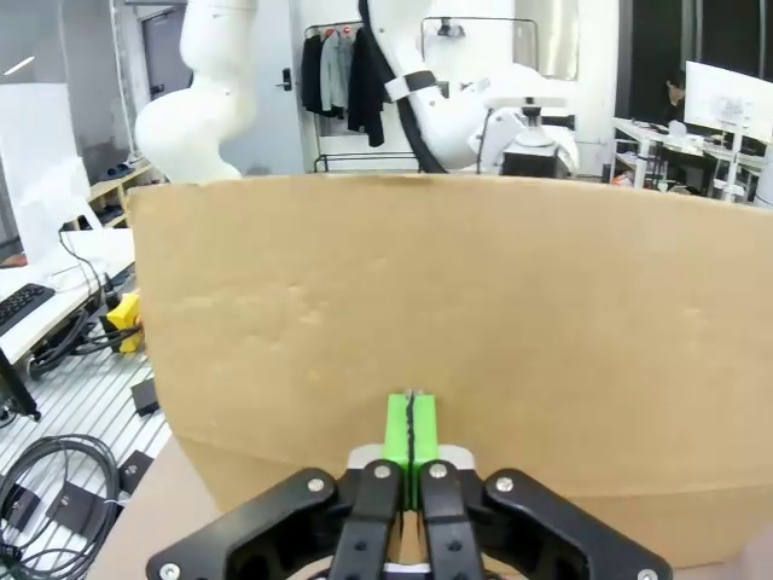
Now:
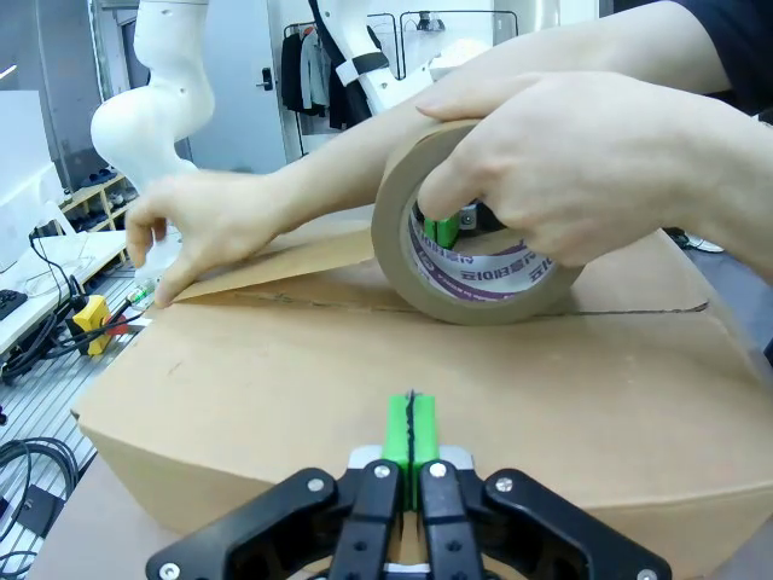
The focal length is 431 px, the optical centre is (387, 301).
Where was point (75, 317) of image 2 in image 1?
[109, 314]
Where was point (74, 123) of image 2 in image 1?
[91, 117]
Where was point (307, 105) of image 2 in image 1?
[326, 107]
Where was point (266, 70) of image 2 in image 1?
[286, 71]
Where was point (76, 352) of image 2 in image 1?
[107, 349]
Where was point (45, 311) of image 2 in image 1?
[74, 306]
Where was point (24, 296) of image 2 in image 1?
[51, 291]
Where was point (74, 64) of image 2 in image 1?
[94, 58]
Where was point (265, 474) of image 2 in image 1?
hidden
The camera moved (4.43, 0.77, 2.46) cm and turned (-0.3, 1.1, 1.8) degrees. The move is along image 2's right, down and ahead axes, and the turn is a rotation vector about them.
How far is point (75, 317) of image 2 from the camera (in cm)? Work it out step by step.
Match in image 1: (109, 314)
Lens distortion: too large to triangulate
Depth by eye ~ 59.3 cm
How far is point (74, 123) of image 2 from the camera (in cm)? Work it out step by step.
Match in image 1: (91, 117)
Lens distortion: too large to triangulate
Depth by eye ~ 245.4 cm
